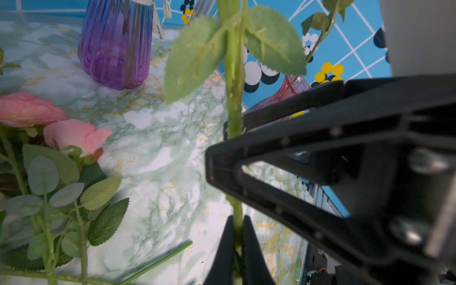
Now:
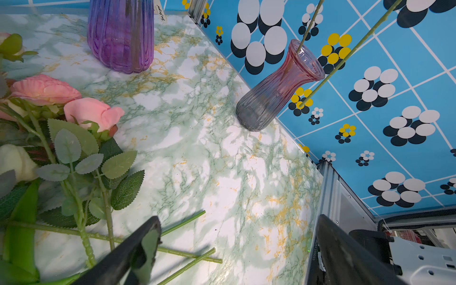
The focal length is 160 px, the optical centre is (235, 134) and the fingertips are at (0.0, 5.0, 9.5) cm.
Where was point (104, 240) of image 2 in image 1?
[76, 282]
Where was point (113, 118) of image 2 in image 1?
[98, 140]
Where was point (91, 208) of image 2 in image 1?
[63, 245]
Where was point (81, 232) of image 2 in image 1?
[48, 276]
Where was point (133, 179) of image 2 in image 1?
[115, 209]
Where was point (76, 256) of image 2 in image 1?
out of view
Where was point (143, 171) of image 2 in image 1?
[127, 199]
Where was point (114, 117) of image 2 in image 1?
[100, 139]
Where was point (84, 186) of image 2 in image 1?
[58, 219]
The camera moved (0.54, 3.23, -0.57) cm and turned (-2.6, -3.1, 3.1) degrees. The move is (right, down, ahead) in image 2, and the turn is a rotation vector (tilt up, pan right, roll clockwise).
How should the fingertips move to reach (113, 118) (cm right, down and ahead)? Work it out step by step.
Same point in image 1: (98, 140)
Lens distortion: small
With the camera's turn undone = (98, 140) rotated by (2.6, 3.1, -3.1) degrees = (113, 139)
Disparity in y = 139 - 118 = 21 px
Pixels from centre = 139 - 134 = 5 px
Depth = (focal length * move down - pixels from centre * move ahead) / disparity = (160 * 3.23 - 5 * (-0.57)) / 21 = (516.8 - (-2.85)) / 21 = 519.65 / 21 = 24.7 cm
Right of the camera ~ -19.0 cm
Down from the camera ~ -2.3 cm
Offset = (right, down, depth) - fingertips = (-19.0, -2.3, 24.7) - (0.0, 5.0, 9.5) = (-19.0, -7.3, 15.2) cm
Is that point where the fingertips would close? no
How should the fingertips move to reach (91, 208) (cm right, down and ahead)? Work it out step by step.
Same point in image 1: (63, 245)
Lens distortion: small
With the camera's turn undone = (63, 245) rotated by (2.6, 3.1, -3.1) degrees = (91, 237)
Disparity in y = 237 - 208 = 29 px
Pixels from centre = 237 - 134 = 103 px
Depth = (focal length * move down - pixels from centre * move ahead) / disparity = (160 * 3.23 - 103 * (-0.57)) / 29 = (516.8 - (-58.71)) / 29 = 575.51 / 29 = 19.8 cm
Right of the camera ~ -18.0 cm
Down from the camera ~ 8.7 cm
Offset = (right, down, depth) - fingertips = (-18.0, 8.7, 19.8) - (0.0, 5.0, 9.5) = (-18.0, 3.7, 10.3) cm
Is that point where the fingertips would close? no
